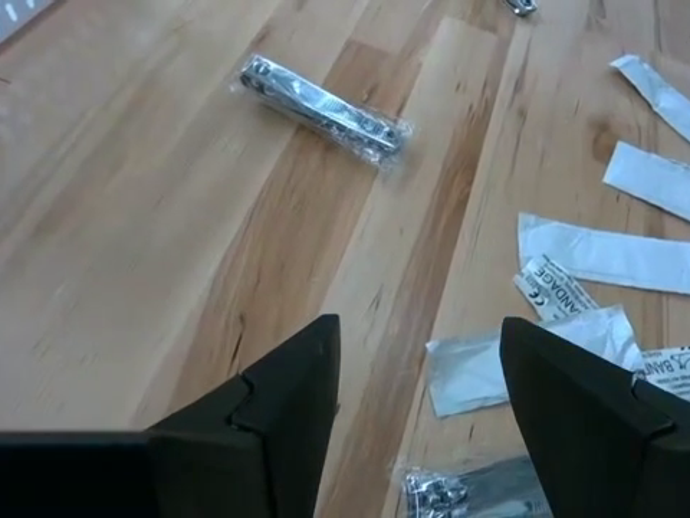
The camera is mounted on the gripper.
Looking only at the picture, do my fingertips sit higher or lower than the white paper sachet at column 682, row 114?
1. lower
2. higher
1

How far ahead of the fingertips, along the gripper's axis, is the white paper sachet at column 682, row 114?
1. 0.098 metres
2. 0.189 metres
2

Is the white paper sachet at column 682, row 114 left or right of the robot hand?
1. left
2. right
2

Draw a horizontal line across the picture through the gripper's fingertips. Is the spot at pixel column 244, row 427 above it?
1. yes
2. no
2

